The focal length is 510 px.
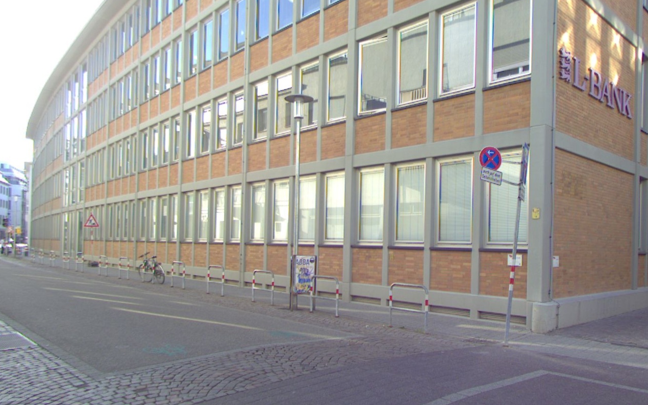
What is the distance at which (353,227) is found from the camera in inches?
518

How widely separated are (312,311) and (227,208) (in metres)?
7.93

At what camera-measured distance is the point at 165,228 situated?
22391 millimetres

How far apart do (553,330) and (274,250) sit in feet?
29.3

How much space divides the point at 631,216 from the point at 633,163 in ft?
4.24

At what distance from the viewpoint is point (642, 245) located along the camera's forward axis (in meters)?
13.0

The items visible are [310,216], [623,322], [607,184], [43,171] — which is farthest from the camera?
[43,171]

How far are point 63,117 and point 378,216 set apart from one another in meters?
34.8

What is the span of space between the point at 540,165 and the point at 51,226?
43147 millimetres

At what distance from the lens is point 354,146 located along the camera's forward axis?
1327cm

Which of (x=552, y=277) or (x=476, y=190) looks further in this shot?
(x=476, y=190)

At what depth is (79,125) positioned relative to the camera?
1392 inches

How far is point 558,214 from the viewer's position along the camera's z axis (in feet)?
32.3

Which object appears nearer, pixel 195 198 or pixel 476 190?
pixel 476 190

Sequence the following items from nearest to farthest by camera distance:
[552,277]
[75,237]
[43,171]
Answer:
[552,277]
[75,237]
[43,171]

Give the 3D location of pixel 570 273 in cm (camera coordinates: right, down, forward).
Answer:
(504, 140, 1012)

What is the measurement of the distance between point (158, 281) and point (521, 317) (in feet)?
42.9

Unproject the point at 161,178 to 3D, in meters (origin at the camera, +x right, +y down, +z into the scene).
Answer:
(-7.17, -1.01, 22.74)

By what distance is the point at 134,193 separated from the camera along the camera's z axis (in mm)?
25146

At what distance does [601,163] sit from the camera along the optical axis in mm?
11380

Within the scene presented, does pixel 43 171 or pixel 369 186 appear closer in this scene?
pixel 369 186

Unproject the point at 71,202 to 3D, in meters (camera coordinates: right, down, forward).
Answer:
(-18.13, 0.07, 36.96)

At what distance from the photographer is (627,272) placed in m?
12.4
